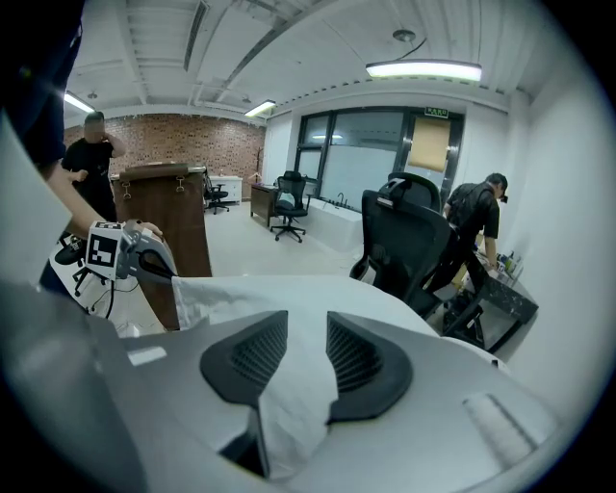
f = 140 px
For this image, is pixel (257, 227) less than 1.6 meters away from the camera? Yes or no?

No

Find the distance between pixel (333, 239) and the camera.

2.45 meters

Which is farther away in this picture, pixel (407, 161) or pixel (393, 242)?

Pixel (407, 161)

How much further from the lens than pixel (245, 332) is pixel (298, 249)?

2.19 meters

